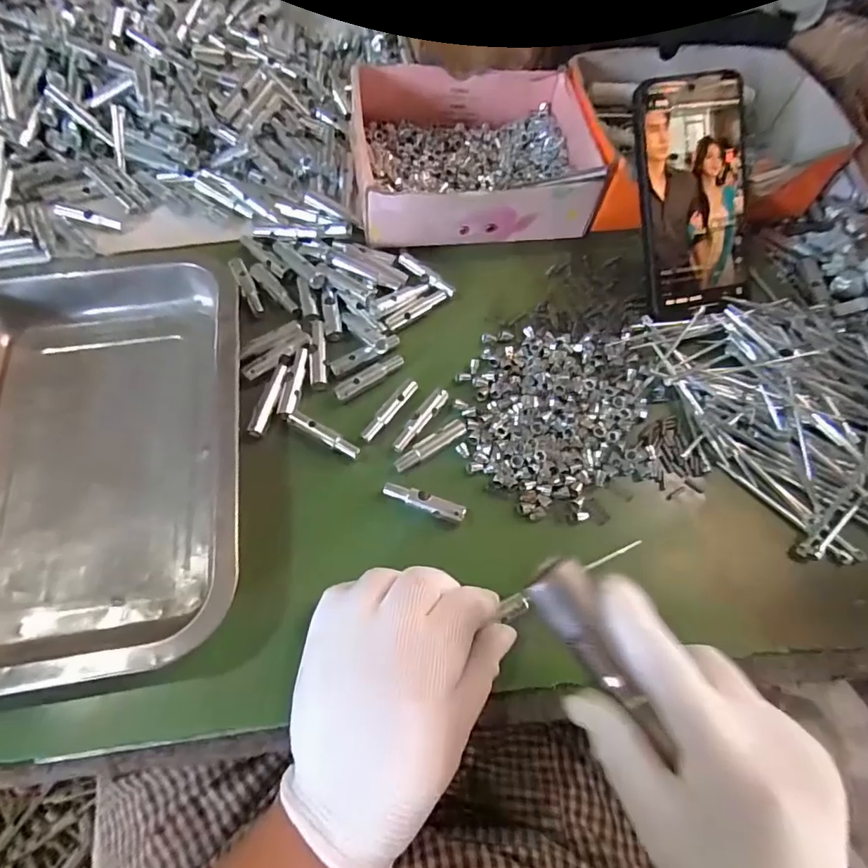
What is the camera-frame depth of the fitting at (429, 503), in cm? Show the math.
Edges: (382, 487), (464, 517)
Real span across the view ≈ 5.3 cm
Span in pixels = √((464 − 382)² + (517 − 487)²) = 87 px
Focal length ≈ 500 px
Distance = focal length × real span / span in pixels = 500 × 5.3 / 87 = 30.5 cm
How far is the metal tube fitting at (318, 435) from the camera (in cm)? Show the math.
Edges: (288, 414), (357, 456)
Real span across the view ≈ 5.2 cm
Span in pixels = √((357 − 288)² + (456 − 414)²) = 81 px
Distance = focal length × real span / span in pixels = 500 × 5.2 / 81 = 32.1 cm
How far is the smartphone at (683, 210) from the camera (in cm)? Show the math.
Edges: (680, 74), (688, 317)
Real span across the view ≈ 17.2 cm
Span in pixels = √((688 − 680)² + (317 − 74)²) = 243 px
Distance = focal length × real span / span in pixels = 500 × 17.2 / 243 = 35.4 cm
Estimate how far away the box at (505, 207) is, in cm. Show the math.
Edges: (353, 155), (602, 155)
Real span across the view ≈ 19.5 cm
Span in pixels = 602 − 353 = 249 px
Distance = focal length × real span / span in pixels = 500 × 19.5 / 249 = 39.2 cm
